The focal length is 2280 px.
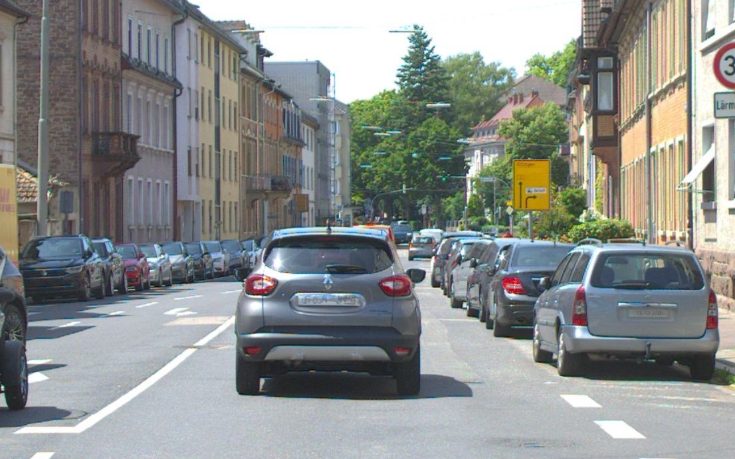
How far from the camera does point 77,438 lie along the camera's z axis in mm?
16660

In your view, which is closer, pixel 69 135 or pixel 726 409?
pixel 726 409

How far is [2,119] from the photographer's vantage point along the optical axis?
65.0m

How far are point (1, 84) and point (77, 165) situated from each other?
46.9ft

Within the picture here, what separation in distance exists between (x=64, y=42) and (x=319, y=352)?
5276 cm

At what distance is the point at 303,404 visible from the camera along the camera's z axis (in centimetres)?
2021

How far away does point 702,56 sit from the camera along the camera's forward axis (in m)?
47.8

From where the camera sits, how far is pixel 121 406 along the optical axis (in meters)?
19.4

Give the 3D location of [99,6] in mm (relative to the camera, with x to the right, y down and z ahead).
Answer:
(-9359, -7732, 79605)

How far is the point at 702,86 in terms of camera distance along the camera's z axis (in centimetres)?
4706

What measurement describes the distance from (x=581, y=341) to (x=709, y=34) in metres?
23.2

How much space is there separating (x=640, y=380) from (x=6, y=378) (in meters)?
8.53

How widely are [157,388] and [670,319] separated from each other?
5.49 meters

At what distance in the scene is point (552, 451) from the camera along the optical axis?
16.1m

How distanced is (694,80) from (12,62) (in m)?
24.6

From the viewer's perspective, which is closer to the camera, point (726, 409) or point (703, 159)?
point (726, 409)

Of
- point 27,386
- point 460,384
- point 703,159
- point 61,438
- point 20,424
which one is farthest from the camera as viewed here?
point 703,159

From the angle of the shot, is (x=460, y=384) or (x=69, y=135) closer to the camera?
(x=460, y=384)

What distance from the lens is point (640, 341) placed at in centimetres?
2371

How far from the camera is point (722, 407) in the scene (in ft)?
65.8

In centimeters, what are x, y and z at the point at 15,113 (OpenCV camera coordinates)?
(-1032, -339, 6684)

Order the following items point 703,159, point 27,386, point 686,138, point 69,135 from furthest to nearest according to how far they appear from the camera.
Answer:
point 69,135, point 686,138, point 703,159, point 27,386

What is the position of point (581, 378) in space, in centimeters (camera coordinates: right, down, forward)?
(227, 158, 2421)
